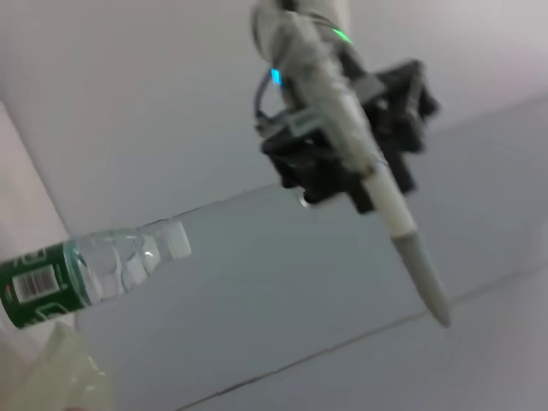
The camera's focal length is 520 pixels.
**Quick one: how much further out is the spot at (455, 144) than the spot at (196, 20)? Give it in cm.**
19.0 centimetres

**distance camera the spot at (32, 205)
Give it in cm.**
70.7 centimetres

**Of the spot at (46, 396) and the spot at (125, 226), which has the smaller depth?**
the spot at (46, 396)

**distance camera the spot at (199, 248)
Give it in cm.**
83.6 centimetres

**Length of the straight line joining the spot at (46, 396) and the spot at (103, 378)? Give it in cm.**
6.8 centimetres

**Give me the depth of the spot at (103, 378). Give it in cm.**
53.8 centimetres

